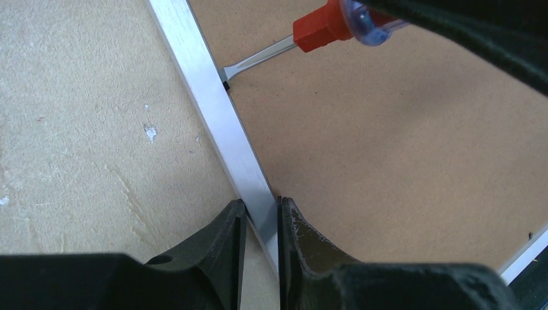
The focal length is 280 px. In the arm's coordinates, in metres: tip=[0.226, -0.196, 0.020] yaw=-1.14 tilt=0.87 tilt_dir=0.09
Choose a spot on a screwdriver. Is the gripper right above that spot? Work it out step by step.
Screwdriver: pixel (343, 20)
Where the gripper would land: (262, 204)
Offset right in the picture ≈ -0.005 m (measured in the arm's xy plane; from this camera angle, the point appears right of the landing spot)
Offset up in the picture ≈ 0.063 m
Picture right, in the arm's axes = (cos(yaw), sin(yaw)) = (cos(-1.14), sin(-1.14)) = (0.418, -0.909)
Picture up, in the arm's axes = (-sin(yaw), cos(yaw)) = (0.909, 0.418)
Move = offset right × picture right + offset up × picture up = -0.005 × (0.418, -0.909) + 0.063 × (0.909, 0.418) = (0.055, 0.031) m
Goal = tip + move = (0.226, -0.196) + (0.055, 0.031) = (0.281, -0.165) m
Distance to move = √(0.055² + 0.031²) = 0.063 m
Lined up (within 0.02 m)? 0.063 ≥ 0.02, so no
